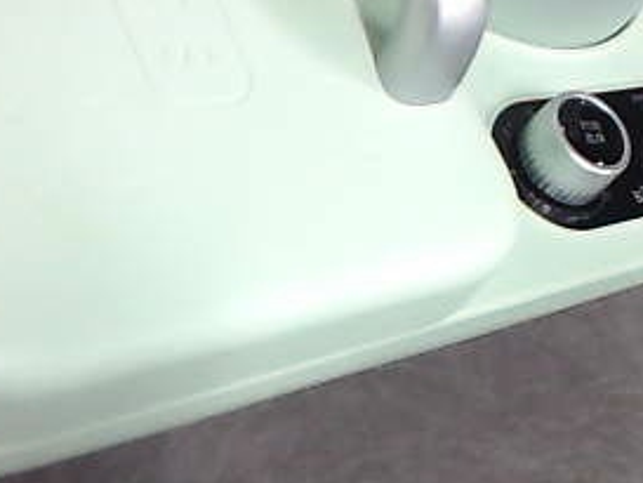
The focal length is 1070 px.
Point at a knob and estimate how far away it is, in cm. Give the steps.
Location: (575, 140)
Edge pixels: (536, 111), (609, 184)
Size in pixels = √((609 - 536)² + (184 - 111)²) = 103 px
Physical size ≈ 3.3 cm
Depth = focal length × physical size / size in pixels = 1070 × 3.3 / 103 = 34.3 cm
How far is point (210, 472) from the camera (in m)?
0.307
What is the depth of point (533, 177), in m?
0.342
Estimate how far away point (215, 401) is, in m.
0.267
